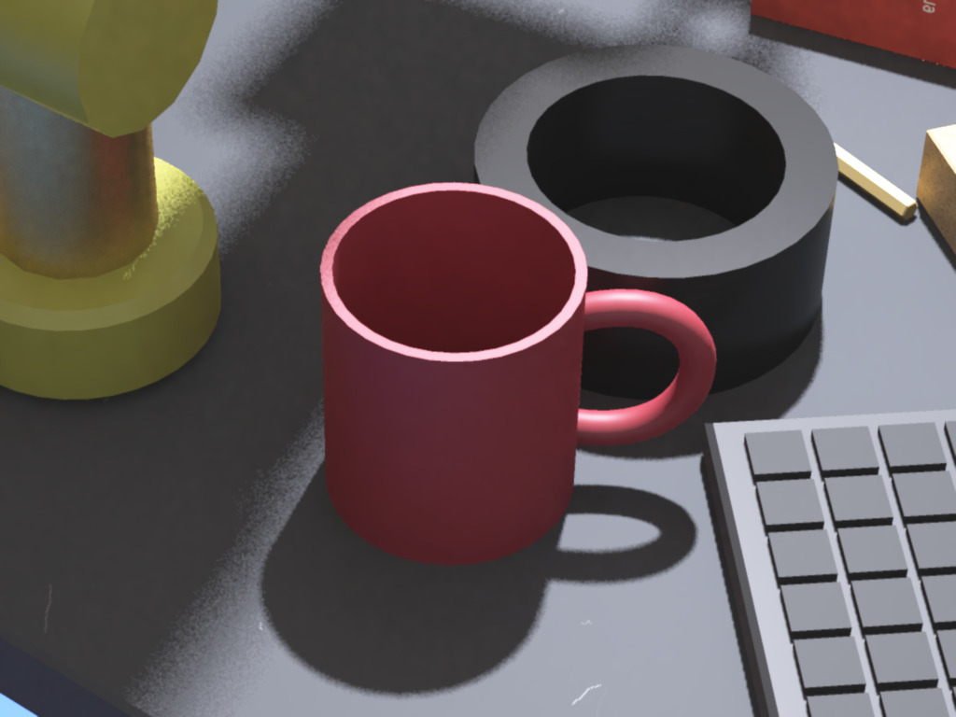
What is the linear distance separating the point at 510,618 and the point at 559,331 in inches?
3.27

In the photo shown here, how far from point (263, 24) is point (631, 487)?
24.1cm

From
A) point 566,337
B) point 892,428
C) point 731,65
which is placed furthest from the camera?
point 731,65

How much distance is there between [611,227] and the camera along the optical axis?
0.885 m

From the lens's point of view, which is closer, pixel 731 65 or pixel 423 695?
pixel 423 695

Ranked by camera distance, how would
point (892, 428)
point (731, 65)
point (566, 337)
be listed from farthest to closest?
point (731, 65) → point (892, 428) → point (566, 337)

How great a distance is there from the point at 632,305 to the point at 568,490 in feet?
0.209

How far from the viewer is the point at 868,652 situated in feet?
2.434

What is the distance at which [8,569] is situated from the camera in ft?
2.551

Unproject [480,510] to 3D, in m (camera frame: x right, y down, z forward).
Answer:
(0.001, 0.041, 0.768)

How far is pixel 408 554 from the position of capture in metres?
0.782

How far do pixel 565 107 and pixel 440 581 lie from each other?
0.162m

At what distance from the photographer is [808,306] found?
841 mm

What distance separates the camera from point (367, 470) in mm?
768

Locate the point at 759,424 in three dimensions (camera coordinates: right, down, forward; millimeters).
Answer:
(79, 19, 804)

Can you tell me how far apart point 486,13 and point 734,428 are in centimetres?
22.1

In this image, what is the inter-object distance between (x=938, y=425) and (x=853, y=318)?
2.47 inches

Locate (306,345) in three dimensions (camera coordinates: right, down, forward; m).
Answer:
(-0.051, -0.004, 0.844)

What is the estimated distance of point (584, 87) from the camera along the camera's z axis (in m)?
0.859

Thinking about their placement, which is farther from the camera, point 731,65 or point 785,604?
point 731,65

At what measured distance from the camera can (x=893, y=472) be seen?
31.15 inches

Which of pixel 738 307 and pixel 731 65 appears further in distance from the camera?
pixel 731 65

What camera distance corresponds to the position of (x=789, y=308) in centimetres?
82.8
